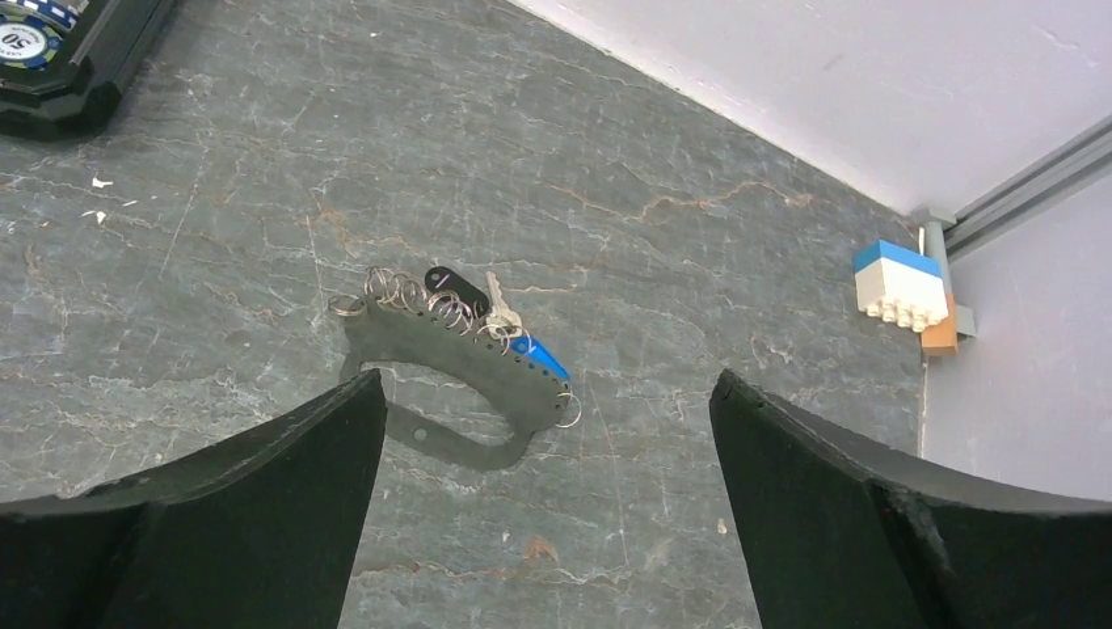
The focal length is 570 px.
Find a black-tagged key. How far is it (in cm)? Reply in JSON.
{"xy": [442, 278], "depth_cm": 38.6}
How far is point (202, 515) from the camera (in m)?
0.071
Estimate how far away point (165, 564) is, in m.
0.065
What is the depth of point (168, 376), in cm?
31.3
